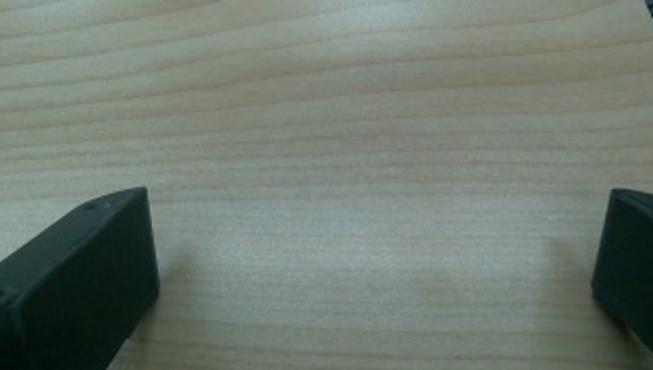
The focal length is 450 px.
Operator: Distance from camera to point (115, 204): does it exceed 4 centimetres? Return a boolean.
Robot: True
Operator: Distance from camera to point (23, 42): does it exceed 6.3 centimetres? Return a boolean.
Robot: True
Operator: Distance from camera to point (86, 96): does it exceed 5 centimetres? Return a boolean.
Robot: True
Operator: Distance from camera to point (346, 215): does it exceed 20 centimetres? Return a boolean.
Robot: False
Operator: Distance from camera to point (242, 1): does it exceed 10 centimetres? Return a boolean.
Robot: True
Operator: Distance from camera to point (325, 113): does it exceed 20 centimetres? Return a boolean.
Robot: False
